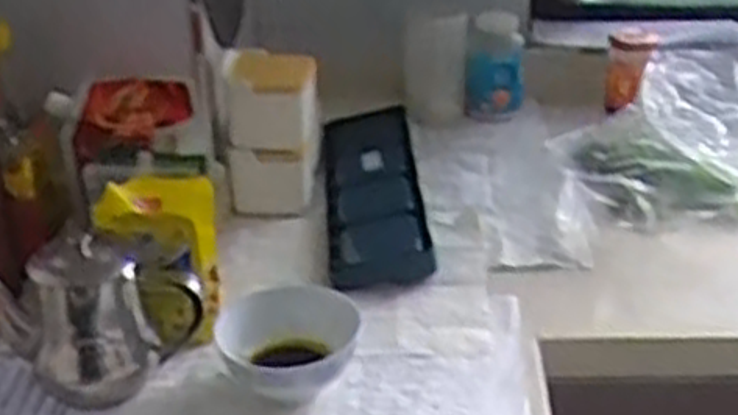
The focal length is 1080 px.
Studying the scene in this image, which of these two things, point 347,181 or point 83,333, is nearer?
point 83,333

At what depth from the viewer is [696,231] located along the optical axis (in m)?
1.125

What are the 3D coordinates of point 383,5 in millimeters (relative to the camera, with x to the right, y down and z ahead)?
(17, -250, 1341)

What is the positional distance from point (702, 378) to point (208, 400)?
0.473 m

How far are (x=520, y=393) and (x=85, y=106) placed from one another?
49.5 centimetres

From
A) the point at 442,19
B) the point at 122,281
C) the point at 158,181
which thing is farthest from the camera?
the point at 442,19

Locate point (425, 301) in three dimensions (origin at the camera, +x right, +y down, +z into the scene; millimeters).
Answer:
(54, 90, 1037)

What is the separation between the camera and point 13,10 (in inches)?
44.63

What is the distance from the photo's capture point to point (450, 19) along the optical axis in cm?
131.5

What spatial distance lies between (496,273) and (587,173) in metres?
0.174

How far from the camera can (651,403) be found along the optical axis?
1.075 metres

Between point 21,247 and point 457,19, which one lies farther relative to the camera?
point 457,19

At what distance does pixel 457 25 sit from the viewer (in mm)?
1330

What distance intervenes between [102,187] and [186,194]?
0.253ft

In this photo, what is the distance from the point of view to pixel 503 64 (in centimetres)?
138.1

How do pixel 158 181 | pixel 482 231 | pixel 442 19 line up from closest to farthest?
pixel 158 181, pixel 482 231, pixel 442 19

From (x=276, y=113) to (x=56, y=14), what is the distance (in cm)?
24.8

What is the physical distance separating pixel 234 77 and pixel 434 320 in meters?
0.330

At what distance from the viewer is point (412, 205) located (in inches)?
45.64

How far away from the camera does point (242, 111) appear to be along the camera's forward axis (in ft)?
3.752

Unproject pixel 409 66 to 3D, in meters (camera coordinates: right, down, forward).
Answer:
(0.052, -0.181, 1.385)

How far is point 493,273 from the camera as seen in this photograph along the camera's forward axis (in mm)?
1099

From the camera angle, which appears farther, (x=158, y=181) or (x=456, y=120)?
(x=456, y=120)
